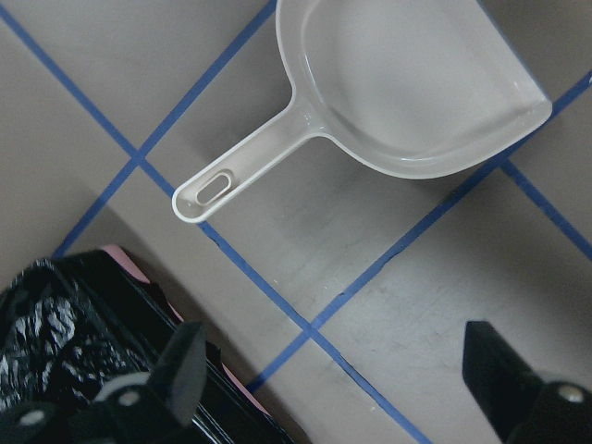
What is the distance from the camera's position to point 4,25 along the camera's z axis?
0.418 meters

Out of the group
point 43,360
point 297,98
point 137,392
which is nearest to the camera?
point 137,392

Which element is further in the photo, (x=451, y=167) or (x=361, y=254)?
(x=361, y=254)

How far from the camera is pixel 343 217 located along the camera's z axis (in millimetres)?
404

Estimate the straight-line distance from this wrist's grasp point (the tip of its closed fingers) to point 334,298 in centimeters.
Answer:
26.3

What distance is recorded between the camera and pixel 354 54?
37.5 centimetres

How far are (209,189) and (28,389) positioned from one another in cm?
28.0

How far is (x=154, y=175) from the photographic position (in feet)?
1.386

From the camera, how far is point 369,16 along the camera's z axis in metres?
0.368

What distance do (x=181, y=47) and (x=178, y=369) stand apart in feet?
1.170

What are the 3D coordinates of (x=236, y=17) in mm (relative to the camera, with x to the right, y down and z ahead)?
(-60, -182, 387)

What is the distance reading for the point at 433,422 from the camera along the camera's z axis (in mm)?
429

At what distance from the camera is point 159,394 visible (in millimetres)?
105

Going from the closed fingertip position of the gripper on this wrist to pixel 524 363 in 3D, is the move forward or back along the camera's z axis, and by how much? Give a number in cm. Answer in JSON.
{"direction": "back", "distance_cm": 4.7}

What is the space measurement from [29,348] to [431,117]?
423 mm

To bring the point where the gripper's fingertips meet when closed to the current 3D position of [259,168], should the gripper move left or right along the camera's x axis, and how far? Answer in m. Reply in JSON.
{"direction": "left", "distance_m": 0.045}

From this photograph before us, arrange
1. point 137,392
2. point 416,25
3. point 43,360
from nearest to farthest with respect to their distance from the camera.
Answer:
1. point 137,392
2. point 416,25
3. point 43,360

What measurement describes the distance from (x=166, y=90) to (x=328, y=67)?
153 mm

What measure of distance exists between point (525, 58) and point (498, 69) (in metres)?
0.025

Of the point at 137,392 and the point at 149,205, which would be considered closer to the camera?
the point at 137,392

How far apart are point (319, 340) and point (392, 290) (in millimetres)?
89

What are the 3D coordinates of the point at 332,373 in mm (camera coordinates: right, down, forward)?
(29, 153, 434)

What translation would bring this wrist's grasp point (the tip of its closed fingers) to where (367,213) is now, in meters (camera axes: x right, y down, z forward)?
(0.048, -0.046, 0.241)

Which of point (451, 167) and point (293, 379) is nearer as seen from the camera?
point (451, 167)

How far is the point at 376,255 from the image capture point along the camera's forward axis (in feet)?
1.332

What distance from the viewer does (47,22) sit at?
41.2 centimetres

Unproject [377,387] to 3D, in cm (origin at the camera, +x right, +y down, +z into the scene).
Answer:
(7.4, 16.5, 43.0)
